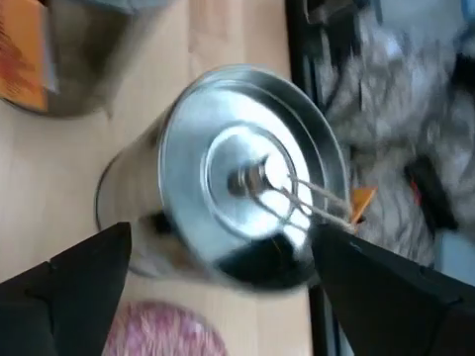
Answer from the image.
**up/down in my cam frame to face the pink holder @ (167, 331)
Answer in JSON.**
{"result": "down"}

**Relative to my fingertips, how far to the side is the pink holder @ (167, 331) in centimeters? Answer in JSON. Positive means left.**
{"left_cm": 2.0}

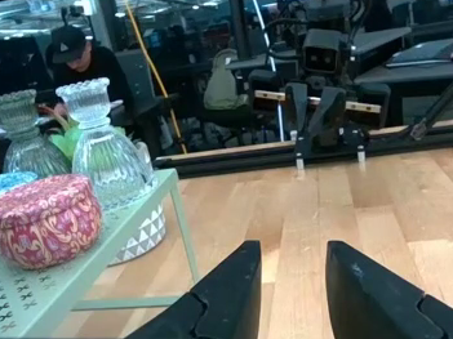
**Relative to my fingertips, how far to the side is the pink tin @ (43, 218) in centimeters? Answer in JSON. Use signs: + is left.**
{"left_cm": 12.5}

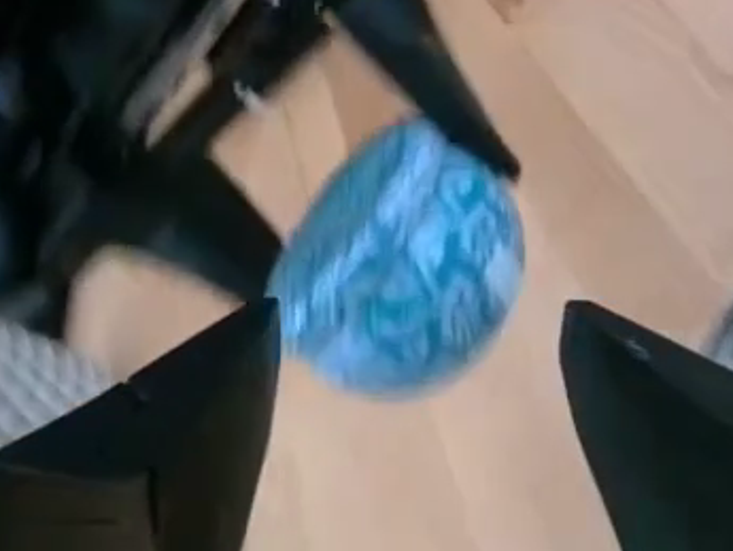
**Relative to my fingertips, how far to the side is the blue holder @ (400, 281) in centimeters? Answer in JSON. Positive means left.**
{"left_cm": 0.1}

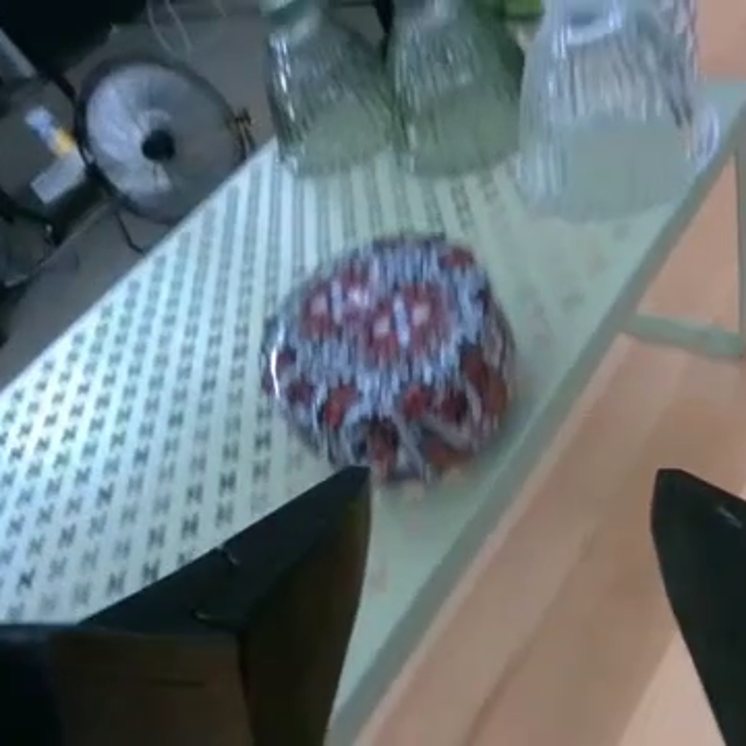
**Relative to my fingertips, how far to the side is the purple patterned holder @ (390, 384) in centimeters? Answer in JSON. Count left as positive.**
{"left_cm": 2.3}

